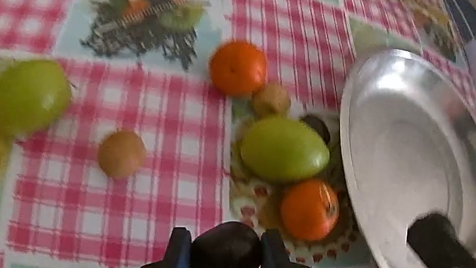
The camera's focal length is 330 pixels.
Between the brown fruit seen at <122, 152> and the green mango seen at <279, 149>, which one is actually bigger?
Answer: The green mango
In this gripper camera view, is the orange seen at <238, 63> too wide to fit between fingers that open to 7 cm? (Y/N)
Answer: N
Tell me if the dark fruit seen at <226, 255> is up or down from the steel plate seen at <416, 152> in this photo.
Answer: Down
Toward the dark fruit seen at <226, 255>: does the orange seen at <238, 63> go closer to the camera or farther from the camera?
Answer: Closer
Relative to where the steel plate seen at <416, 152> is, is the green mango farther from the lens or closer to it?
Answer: Closer
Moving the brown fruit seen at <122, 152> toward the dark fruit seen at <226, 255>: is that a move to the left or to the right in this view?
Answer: Right
